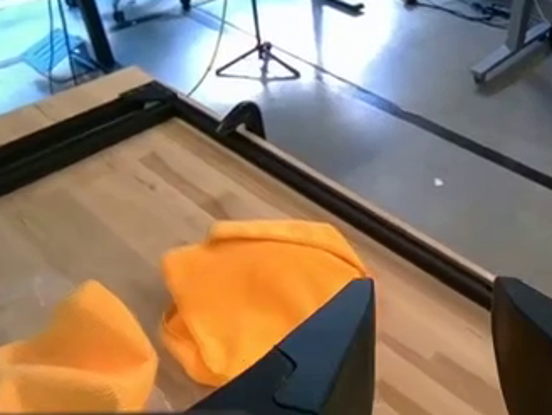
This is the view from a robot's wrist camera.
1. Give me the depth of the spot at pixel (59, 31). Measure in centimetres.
320.1 cm.
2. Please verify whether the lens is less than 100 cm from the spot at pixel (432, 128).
No.
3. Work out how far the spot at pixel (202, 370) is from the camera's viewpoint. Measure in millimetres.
479 mm.
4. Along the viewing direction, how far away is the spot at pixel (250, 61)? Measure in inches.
114.7 in.
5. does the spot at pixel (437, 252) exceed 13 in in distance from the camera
Yes.
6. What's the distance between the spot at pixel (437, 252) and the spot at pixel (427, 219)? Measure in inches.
53.8 in.
